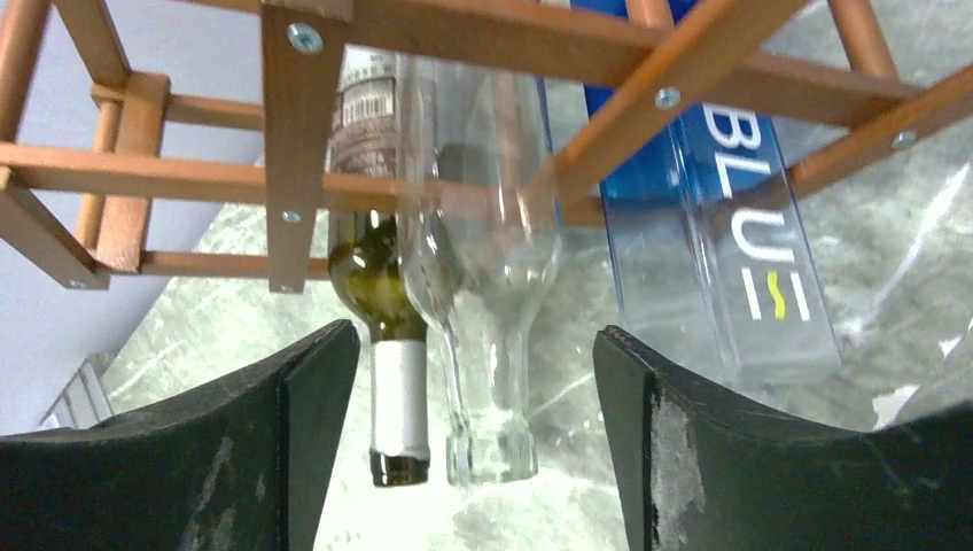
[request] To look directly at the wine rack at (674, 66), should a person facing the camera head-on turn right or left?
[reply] left
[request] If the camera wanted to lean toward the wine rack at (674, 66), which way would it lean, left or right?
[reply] right
